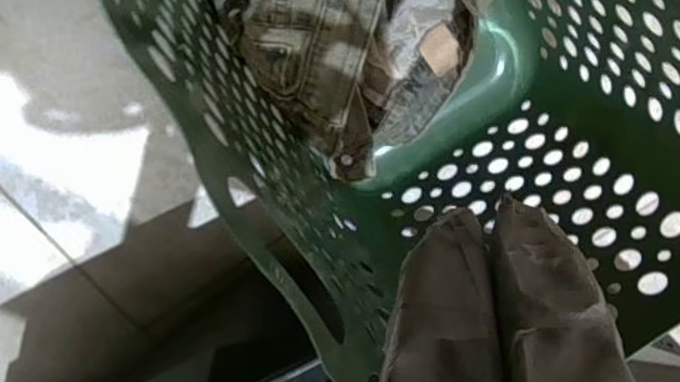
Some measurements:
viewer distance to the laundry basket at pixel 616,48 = 57.5 cm
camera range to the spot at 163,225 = 72.2 cm
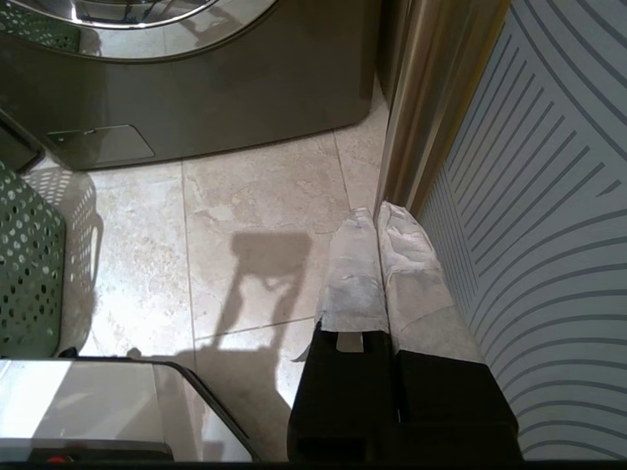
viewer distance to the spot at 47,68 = 66.2 cm
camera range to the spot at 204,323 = 80.6 cm
